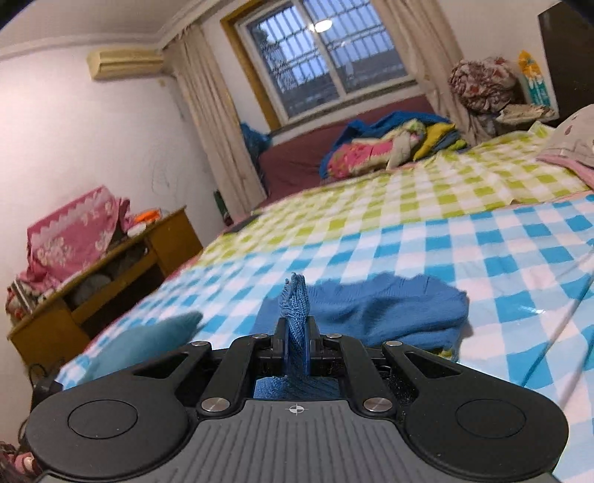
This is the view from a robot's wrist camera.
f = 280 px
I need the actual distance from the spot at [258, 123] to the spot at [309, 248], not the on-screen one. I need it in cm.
212.9 centimeters
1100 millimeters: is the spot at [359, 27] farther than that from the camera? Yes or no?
Yes
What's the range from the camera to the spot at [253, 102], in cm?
233.1 centimeters
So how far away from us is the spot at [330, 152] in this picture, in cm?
204.8 centimeters
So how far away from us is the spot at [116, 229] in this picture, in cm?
153.2 centimeters
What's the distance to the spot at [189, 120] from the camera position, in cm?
244.0 centimeters
